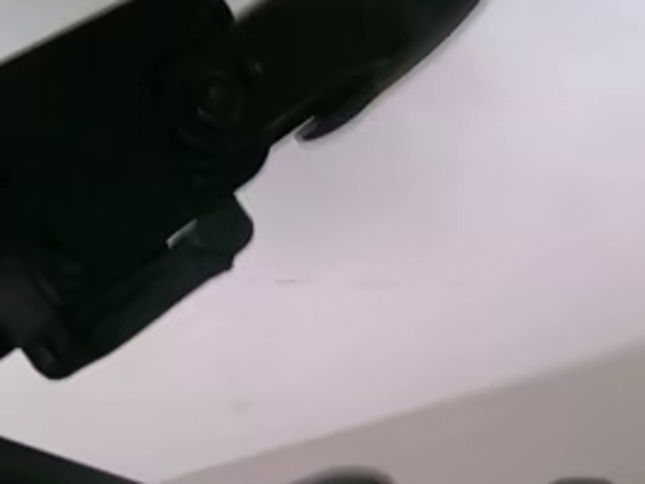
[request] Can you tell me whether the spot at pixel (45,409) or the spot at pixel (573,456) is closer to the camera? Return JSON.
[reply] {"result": "spot at pixel (45,409)"}
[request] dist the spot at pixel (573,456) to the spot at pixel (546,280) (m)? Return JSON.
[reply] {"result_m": 0.325}
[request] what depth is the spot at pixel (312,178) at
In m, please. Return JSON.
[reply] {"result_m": 0.417}
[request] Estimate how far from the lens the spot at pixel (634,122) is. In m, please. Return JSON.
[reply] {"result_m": 0.444}
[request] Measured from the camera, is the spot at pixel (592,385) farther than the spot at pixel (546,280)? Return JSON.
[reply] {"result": true}
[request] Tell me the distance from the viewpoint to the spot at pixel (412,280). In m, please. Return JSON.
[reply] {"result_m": 0.514}
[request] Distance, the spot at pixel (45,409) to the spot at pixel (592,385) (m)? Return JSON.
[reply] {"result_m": 0.409}
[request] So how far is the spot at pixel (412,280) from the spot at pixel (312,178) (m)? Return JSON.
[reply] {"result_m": 0.121}
